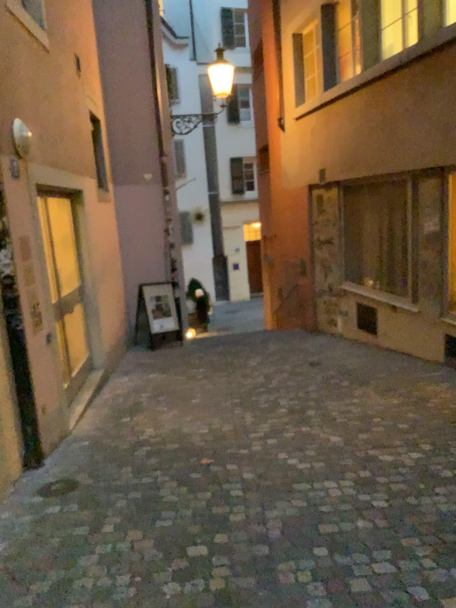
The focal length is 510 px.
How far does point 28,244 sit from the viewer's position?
387 cm

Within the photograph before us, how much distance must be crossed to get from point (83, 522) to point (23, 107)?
10.4 feet

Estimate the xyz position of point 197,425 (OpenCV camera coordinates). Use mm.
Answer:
(-256, 1096, 4359)

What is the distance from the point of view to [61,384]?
14.8 feet

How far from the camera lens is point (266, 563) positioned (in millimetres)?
2279

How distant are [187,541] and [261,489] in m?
0.67

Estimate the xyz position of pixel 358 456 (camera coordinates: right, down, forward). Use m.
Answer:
(0.89, 1.07, 3.44)

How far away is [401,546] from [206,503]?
1.07 metres

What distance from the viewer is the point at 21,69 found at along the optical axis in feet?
13.0

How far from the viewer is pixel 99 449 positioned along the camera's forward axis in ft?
12.9

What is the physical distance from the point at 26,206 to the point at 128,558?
8.71 ft

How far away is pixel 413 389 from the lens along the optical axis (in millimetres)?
4770

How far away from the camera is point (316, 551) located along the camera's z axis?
235cm

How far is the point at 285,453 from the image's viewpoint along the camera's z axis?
141 inches

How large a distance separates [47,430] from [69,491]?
929 millimetres

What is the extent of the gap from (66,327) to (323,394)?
257cm

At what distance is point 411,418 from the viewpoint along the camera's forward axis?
4.05 metres

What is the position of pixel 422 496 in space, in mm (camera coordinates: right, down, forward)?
(1089, 1107, 2826)
